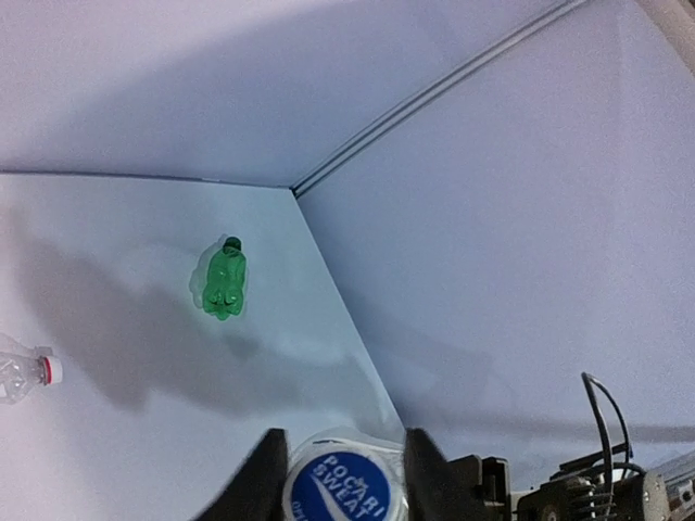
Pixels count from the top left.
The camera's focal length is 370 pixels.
<question>To correct an aim that landed on the labelled bottle near (47, 369) when the green bottle near (223, 293) was the target, which way in the image should it move, left or right?</question>
<answer>right</answer>
<question>If the labelled bottle near (47, 369) were shoved to the right across the picture, would it head toward the middle or the edge?</question>
<answer>the middle</answer>
<question>What sign is the green bottle near (223, 293)'s horizontal offset from centre if leftward counts as positive, positive or negative?</question>
<answer>positive</answer>
